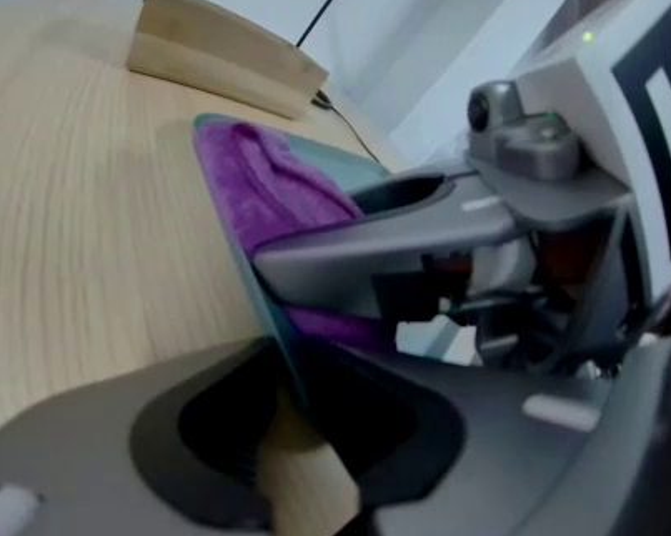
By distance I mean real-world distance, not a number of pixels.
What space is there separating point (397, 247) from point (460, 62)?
4.230 ft

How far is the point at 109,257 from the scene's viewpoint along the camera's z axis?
7.7 cm

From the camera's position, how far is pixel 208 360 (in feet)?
0.278

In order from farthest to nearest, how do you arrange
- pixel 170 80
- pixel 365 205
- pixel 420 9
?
pixel 420 9, pixel 170 80, pixel 365 205

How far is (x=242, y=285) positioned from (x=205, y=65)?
8.92 inches

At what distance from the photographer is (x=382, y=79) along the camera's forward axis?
101.7 centimetres

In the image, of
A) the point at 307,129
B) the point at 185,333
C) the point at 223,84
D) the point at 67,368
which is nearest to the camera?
the point at 67,368

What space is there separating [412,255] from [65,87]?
238 millimetres

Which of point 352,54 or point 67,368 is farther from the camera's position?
point 352,54

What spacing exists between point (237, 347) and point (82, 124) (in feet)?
0.531

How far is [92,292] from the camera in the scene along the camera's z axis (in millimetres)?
67

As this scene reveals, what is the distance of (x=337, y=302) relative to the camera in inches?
3.71

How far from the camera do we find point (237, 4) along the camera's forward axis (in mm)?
460

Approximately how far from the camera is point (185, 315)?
0.092m

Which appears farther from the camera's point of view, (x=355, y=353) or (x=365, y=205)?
(x=365, y=205)

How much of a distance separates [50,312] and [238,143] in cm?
10.9

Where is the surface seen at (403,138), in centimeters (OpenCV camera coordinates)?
(36.1, -61.4, 115.1)

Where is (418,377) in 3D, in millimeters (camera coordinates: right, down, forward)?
(26, 34, 78)

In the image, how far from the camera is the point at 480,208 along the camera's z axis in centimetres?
7.3

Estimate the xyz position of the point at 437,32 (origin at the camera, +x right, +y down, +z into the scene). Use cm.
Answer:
(53.1, -99.8, 83.2)

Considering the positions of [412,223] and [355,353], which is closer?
[412,223]

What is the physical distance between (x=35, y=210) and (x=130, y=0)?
649 millimetres

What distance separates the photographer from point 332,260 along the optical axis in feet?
0.277
